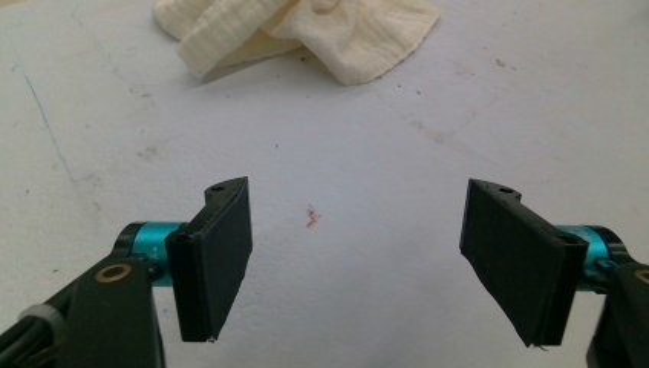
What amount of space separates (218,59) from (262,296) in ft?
0.550

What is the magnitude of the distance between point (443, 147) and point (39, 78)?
11.43 inches

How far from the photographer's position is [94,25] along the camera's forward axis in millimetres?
288

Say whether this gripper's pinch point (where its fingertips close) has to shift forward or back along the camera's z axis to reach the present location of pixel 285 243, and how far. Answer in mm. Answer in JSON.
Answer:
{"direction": "forward", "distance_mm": 50}

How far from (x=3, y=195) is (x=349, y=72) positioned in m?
0.218

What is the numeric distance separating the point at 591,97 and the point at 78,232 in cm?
32.8

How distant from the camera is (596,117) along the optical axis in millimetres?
217

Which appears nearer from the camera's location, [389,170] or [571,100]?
[389,170]

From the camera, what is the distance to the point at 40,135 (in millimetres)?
208

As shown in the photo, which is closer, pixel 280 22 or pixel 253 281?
pixel 253 281

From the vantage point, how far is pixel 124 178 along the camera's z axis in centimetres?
18.8

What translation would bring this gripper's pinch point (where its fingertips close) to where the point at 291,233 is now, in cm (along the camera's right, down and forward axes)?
(-2.6, 1.7, 5.3)

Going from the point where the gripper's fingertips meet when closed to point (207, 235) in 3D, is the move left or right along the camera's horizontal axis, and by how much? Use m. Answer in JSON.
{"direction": "left", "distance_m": 0.035}

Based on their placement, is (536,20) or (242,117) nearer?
(242,117)

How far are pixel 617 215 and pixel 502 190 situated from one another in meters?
0.131

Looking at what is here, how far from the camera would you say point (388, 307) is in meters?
0.146

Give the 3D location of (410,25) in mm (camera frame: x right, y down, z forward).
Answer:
(73, -134, 279)

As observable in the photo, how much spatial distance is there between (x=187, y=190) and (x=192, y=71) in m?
0.100

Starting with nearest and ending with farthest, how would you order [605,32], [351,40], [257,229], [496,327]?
[496,327] → [257,229] → [351,40] → [605,32]

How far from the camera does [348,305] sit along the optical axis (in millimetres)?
146

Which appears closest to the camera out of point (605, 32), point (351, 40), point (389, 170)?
point (389, 170)

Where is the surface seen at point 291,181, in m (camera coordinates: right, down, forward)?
(-0.019, -0.001, 0.186)

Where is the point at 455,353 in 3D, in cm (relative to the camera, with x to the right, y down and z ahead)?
(5.3, 6.9, 13.5)

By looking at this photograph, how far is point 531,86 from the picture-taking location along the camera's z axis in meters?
0.236

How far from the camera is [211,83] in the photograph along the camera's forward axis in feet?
0.782

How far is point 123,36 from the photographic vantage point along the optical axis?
277 mm

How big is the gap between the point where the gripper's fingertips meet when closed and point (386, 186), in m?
0.075
